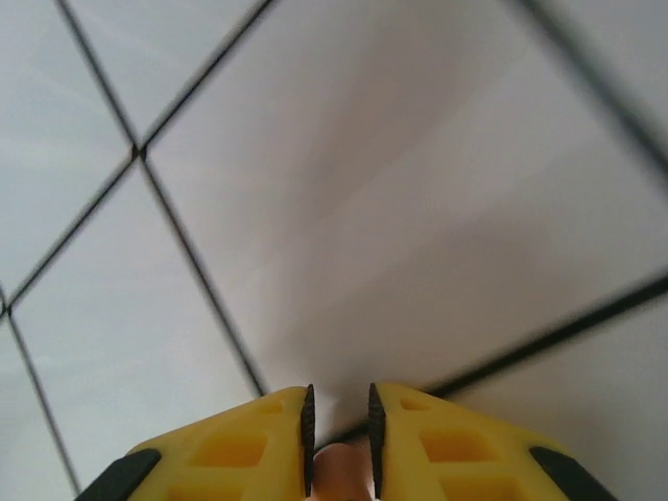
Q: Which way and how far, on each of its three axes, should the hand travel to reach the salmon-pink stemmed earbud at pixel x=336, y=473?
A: Left 0.1 cm, down 1.3 cm and back 0.7 cm
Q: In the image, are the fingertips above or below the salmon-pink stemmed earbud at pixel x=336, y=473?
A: Above
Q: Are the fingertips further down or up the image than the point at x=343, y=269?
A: Down
